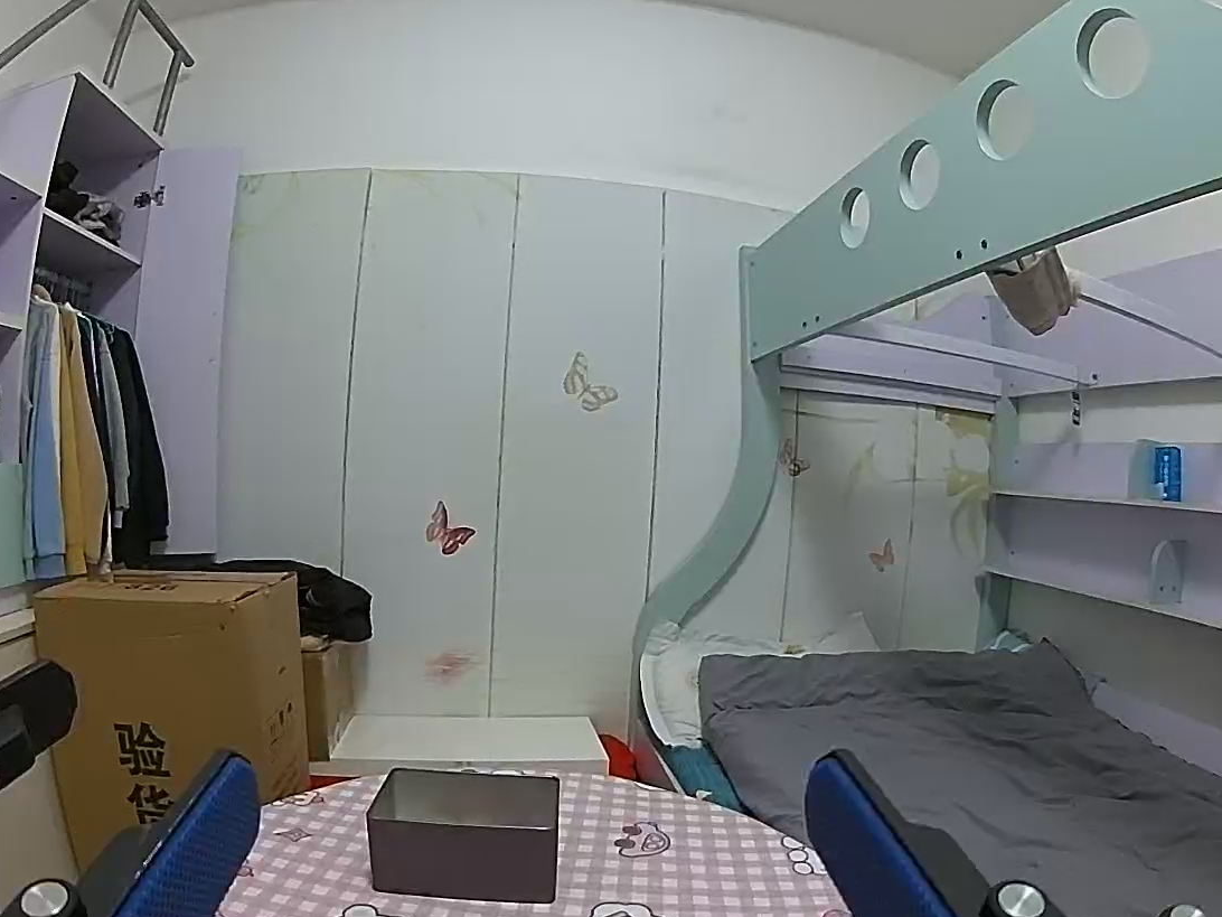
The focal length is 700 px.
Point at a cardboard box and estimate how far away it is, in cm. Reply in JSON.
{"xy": [323, 661], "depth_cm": 143.2}
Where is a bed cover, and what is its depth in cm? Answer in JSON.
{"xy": [983, 747], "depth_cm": 113.5}
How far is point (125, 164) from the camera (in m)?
1.455
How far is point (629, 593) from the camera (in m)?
1.780
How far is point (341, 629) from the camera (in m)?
1.526
